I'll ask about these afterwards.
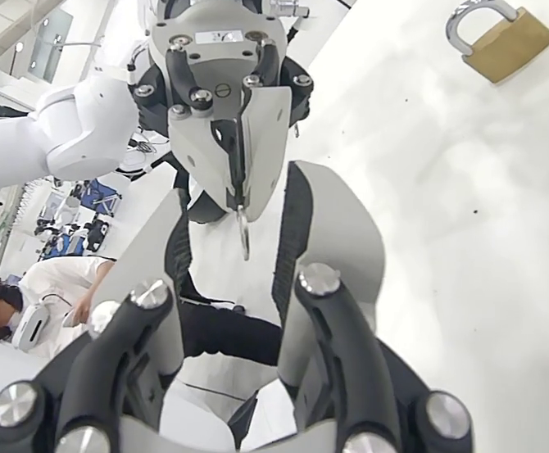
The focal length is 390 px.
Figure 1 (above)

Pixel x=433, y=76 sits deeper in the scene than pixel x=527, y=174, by 0.101 m.
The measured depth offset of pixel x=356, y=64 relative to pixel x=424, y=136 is 0.138 m.
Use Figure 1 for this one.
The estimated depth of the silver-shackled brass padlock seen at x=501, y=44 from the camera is 0.264 m.
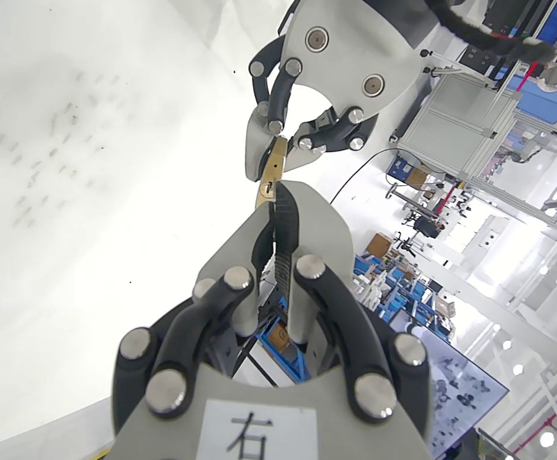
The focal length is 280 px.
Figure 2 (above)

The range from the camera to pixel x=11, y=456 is 1.552 m.
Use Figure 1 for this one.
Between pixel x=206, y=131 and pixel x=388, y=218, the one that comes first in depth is pixel x=206, y=131.
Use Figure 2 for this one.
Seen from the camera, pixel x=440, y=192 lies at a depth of 4.130 m.
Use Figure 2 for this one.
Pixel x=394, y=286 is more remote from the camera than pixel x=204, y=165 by 4.690 m.
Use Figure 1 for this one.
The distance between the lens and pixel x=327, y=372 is 0.077 m.
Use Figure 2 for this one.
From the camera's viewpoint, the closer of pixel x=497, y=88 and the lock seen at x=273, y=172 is the lock seen at x=273, y=172.
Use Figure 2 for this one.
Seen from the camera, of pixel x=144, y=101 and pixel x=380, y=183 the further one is pixel x=380, y=183.
